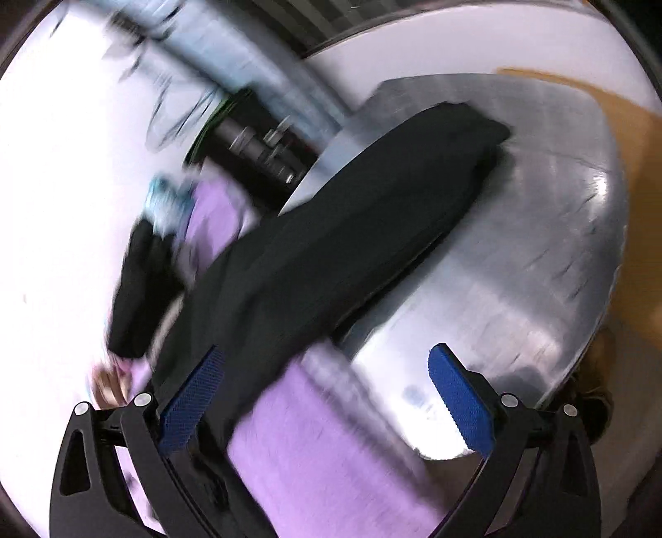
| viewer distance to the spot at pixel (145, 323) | 36.8 cm. |
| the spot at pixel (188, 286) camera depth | 43.5 cm. |
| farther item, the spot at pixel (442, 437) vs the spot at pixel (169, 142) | The spot at pixel (169, 142). |
